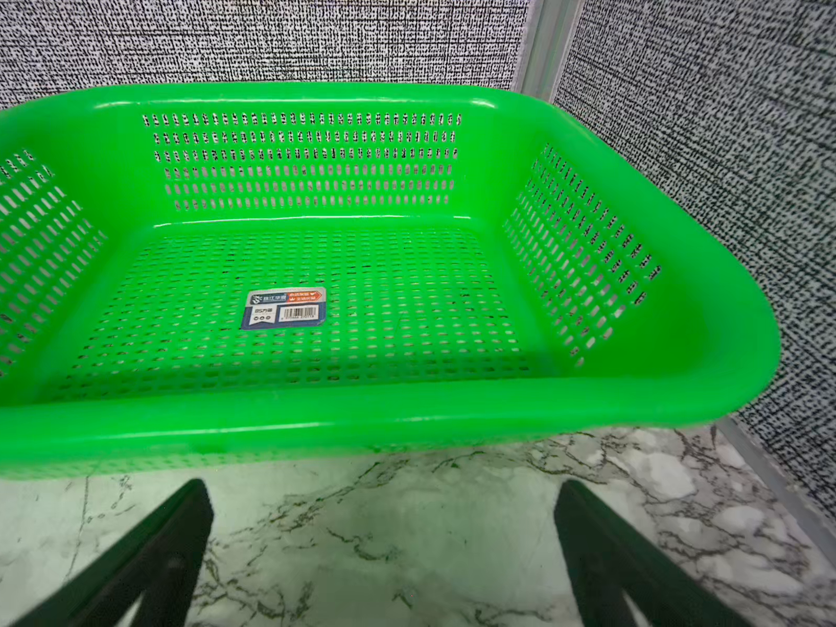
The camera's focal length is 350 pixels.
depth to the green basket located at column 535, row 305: 9.7 in
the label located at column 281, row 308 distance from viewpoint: 9.7 in
